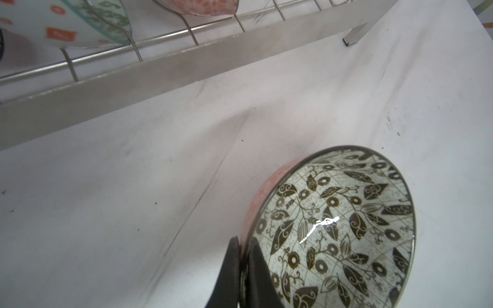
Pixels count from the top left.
Along the gripper's pointing direction, how far is the fingertip plane from the dish rack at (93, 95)?
=> about 2.8 centimeters
right of the claw: the dish rack? Reply YES or NO.
=> NO
